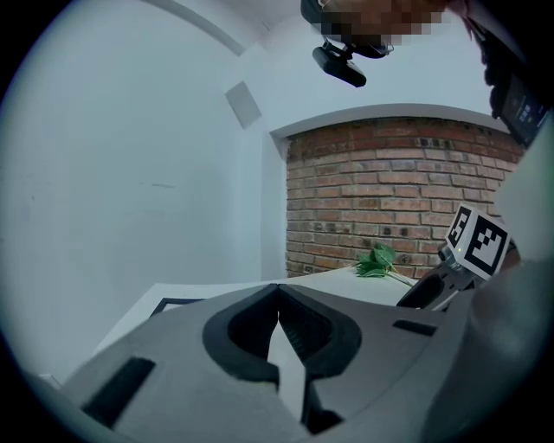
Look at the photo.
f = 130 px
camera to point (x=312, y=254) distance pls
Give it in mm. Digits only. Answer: 662
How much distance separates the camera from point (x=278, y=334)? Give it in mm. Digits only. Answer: 186
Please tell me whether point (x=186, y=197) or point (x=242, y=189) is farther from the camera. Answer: point (x=242, y=189)
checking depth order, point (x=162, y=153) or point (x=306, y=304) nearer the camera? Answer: point (x=306, y=304)
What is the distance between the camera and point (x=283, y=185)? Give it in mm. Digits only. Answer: 734
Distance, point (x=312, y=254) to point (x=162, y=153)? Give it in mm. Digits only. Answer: 795
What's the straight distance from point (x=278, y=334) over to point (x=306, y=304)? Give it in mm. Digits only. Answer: 189
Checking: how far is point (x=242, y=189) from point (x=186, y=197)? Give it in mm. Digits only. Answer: 277
